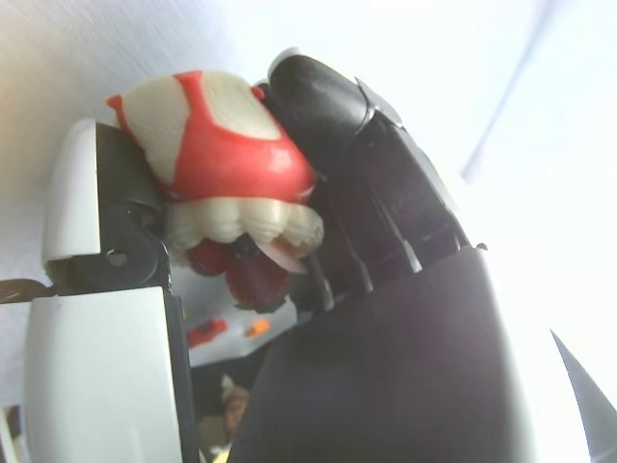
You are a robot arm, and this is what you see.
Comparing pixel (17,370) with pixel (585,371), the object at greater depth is pixel (585,371).
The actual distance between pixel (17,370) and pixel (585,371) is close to 749 millimetres.
